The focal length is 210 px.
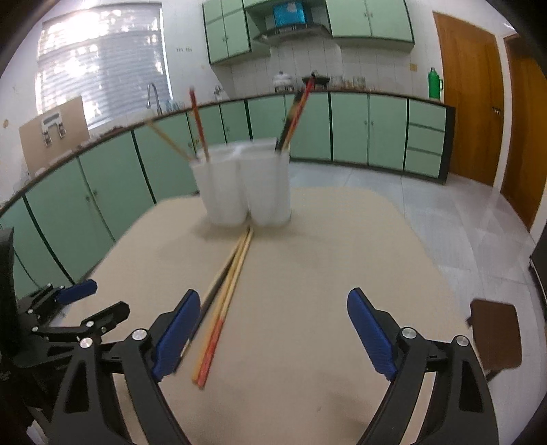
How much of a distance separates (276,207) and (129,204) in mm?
1359

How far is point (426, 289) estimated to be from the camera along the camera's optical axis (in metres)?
0.195

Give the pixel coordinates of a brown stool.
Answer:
[495, 335]

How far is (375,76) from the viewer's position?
163.2 centimetres

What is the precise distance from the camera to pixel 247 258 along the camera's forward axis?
282 mm

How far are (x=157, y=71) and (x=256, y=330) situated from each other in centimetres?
247.0

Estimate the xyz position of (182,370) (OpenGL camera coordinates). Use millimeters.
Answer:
(-89, -133, -158)

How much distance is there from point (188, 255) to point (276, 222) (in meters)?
0.148

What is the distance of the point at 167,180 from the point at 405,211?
1754 mm

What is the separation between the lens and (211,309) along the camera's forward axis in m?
0.219

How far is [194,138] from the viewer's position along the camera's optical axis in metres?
1.552

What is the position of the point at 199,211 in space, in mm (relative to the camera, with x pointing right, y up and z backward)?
(-153, 45, -414)

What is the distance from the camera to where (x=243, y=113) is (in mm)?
2053

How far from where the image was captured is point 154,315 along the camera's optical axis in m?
0.214

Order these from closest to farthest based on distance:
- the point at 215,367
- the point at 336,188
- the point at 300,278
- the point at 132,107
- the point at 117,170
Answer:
1. the point at 215,367
2. the point at 300,278
3. the point at 336,188
4. the point at 117,170
5. the point at 132,107

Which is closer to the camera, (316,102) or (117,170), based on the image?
(117,170)

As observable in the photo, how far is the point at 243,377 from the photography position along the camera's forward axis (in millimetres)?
153

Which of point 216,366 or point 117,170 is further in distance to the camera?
point 117,170
